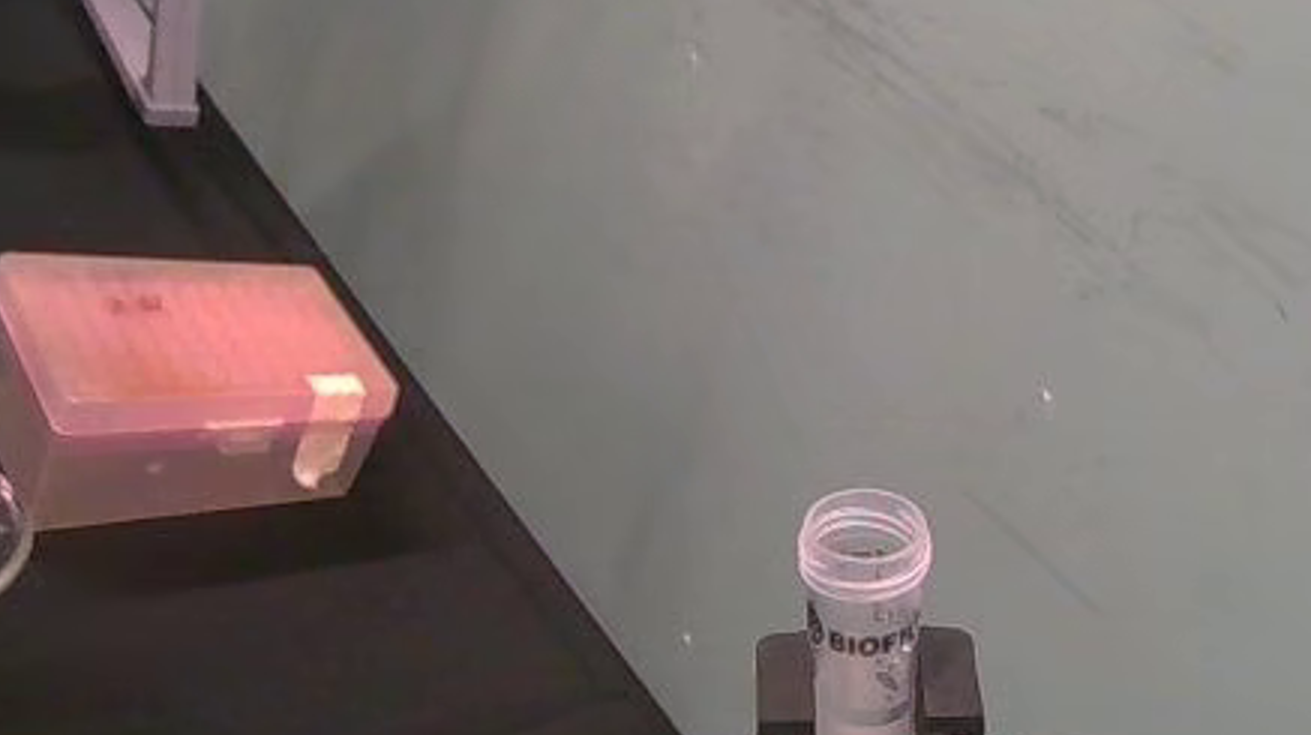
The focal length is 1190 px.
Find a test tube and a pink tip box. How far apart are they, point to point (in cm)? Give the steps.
Test tube: at (868, 628), depth ≈ 14.6 cm
Pink tip box: at (172, 388), depth ≈ 38.4 cm
Gap in the image plane ≈ 21.6 cm
Depth gap = 38.4 − 14.6 = 23.8 cm
Straight-line distance = √(gap in the image plane² + depth gap²) = √(21.6² + 23.8²) = 32.1 cm
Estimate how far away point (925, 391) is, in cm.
79.4
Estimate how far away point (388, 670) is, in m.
0.400
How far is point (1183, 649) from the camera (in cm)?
68.7
